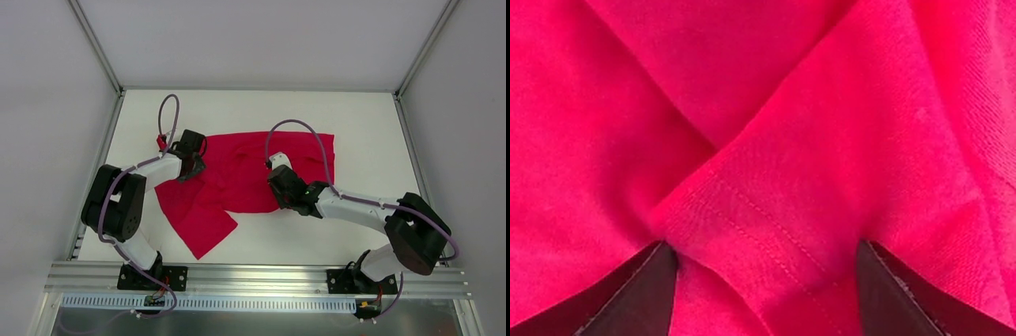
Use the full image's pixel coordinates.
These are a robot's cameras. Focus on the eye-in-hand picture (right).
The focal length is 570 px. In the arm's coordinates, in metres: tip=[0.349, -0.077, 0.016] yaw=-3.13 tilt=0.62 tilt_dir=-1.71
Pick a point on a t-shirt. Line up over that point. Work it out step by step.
T-shirt: pixel (782, 47)
Spot straight below the gripper: (763, 251)
Error right in the picture ≈ 0.005 m
Error up in the picture ≈ 0.052 m
Picture right, in the arm's axes = (cos(yaw), sin(yaw)) = (cos(-3.13), sin(-3.13)) = (-1.000, -0.012)
Picture up, in the arm's axes = (-sin(yaw), cos(yaw)) = (0.012, -1.000)
Move = error right × picture right + error up × picture up = 0.005 × (-1.000, -0.012) + 0.052 × (0.012, -1.000) = (-0.004, -0.052) m
Goal = tip + move = (0.349, -0.077) + (-0.004, -0.052) = (0.345, -0.129) m
Length of the move = √((-0.004)² + (-0.052)²) = 0.052 m
Lined up already (within 0.02 m)? 0.052 ≥ 0.02, so no
